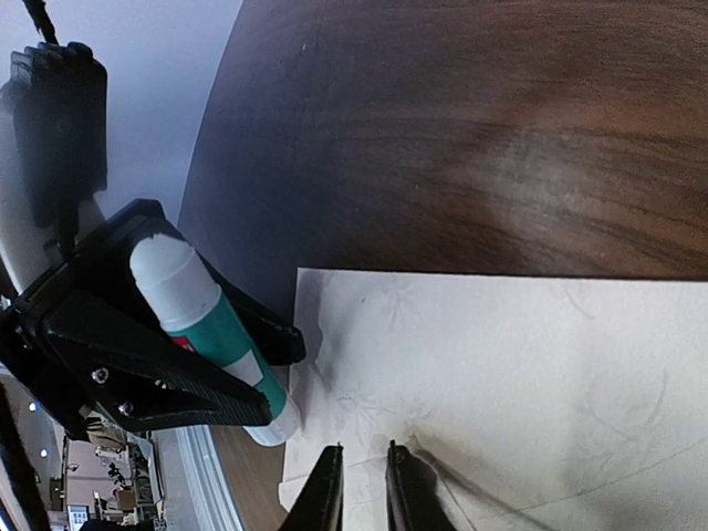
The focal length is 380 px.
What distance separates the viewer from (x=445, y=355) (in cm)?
8.9

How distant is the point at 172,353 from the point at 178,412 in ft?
0.104

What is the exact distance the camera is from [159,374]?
0.100 m

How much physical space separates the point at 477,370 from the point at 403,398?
1.05 inches

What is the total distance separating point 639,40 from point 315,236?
12.9cm

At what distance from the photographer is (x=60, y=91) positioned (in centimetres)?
7.4

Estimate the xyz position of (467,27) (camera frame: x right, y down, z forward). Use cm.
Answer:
(3.2, -7.0, 9.3)

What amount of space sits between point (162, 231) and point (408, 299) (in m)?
0.100

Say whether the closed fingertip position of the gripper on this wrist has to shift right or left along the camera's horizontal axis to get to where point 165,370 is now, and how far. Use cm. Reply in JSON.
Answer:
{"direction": "left", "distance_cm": 5.9}

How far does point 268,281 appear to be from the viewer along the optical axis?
0.186 meters

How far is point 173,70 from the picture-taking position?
47.1 cm

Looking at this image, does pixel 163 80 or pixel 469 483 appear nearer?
pixel 469 483

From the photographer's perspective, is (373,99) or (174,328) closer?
(174,328)

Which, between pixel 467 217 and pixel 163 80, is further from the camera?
pixel 163 80

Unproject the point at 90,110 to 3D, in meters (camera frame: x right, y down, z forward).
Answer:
(-0.083, -0.047, 0.088)

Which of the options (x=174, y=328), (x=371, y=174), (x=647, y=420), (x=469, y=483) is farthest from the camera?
(x=371, y=174)

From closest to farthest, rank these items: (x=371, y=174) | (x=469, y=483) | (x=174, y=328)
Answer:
(x=469, y=483) < (x=174, y=328) < (x=371, y=174)

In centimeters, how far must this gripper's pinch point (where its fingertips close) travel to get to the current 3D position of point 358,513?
3.2

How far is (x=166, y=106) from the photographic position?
0.488 m

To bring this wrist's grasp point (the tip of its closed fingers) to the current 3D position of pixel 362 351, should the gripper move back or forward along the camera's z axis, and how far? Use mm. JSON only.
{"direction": "forward", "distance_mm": 24}

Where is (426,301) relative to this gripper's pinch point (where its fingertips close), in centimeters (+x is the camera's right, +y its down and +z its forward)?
(1.6, -4.5, 0.5)

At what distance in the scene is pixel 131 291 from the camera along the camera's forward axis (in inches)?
5.03

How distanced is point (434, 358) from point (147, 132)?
57.0 centimetres

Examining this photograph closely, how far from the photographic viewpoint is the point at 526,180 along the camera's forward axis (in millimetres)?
76

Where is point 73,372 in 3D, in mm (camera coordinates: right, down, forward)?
(-101, 39, 102)

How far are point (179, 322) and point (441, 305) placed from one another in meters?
0.073

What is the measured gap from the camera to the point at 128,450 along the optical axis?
2684mm
